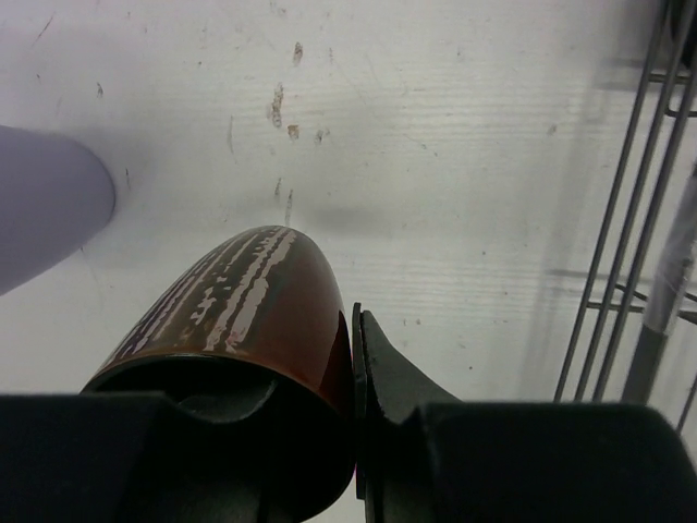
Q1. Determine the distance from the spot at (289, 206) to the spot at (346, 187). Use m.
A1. Looks like 0.033 m.

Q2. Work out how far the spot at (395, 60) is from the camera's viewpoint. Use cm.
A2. I'd estimate 20.9 cm.

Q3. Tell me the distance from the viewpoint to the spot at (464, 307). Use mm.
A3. Maybe 246 mm.

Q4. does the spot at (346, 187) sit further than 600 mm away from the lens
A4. No.

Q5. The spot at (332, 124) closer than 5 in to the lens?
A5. No.

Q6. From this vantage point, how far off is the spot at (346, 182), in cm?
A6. Close to 22.8 cm.

